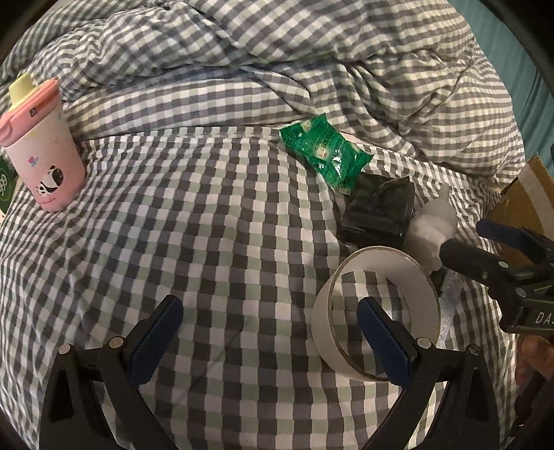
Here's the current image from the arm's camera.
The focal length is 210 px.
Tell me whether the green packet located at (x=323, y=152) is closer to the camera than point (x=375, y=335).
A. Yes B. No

B

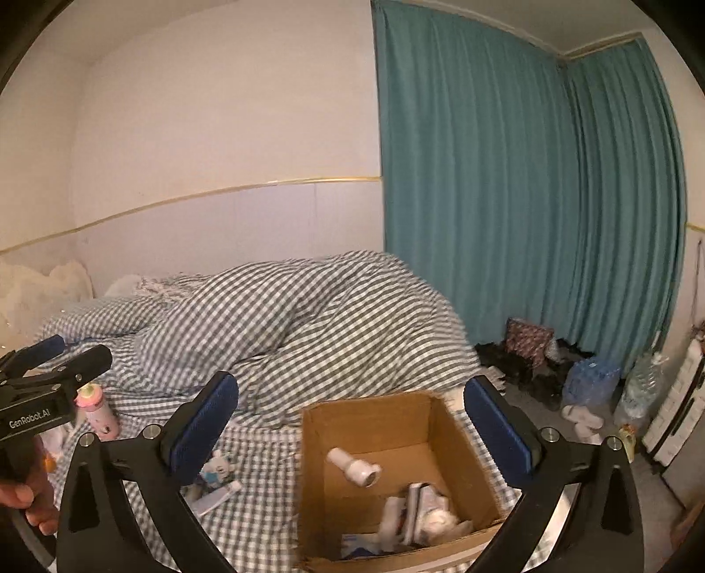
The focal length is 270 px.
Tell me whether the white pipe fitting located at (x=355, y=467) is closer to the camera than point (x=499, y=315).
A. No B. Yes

B

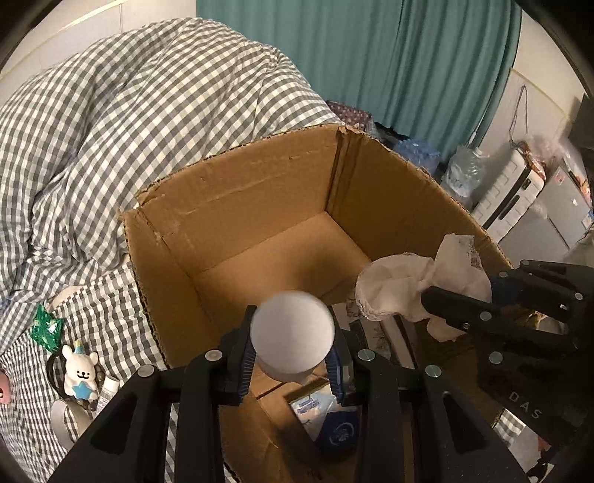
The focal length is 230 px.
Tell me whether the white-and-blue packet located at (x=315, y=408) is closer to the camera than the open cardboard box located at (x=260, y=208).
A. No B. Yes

B

